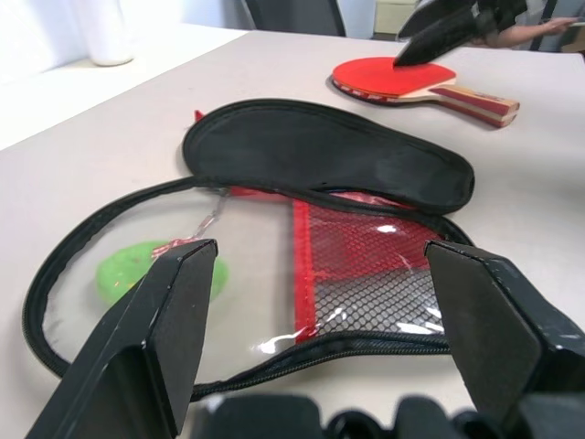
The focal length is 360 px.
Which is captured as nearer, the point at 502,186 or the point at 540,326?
the point at 540,326

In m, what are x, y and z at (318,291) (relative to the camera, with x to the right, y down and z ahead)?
(0.015, 0.039, 0.206)

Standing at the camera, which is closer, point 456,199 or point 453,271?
point 453,271

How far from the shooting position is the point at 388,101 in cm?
43.9

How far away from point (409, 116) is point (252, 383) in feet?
1.151

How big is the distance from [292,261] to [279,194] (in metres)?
0.060

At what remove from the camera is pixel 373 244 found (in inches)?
9.50

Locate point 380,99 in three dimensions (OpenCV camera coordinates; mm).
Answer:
(107, -149, 440)

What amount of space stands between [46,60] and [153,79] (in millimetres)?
239

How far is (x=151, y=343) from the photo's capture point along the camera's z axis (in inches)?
2.36

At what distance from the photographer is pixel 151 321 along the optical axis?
6.3 cm

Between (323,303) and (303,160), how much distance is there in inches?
6.59

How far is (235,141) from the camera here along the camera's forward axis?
36.3 centimetres

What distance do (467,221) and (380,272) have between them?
0.092 m

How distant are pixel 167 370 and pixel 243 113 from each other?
1.247ft

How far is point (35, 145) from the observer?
380 millimetres

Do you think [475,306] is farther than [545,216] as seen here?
No

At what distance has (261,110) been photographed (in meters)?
0.423

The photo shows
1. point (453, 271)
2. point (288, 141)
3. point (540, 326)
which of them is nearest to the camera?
point (540, 326)

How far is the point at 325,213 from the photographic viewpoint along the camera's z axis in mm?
260

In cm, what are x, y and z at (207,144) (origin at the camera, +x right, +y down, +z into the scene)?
(-8.4, -7.7, 35.9)

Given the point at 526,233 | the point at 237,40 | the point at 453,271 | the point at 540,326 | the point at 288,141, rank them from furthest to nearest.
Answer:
the point at 237,40 > the point at 288,141 > the point at 526,233 > the point at 453,271 > the point at 540,326

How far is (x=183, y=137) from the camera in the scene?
0.383m
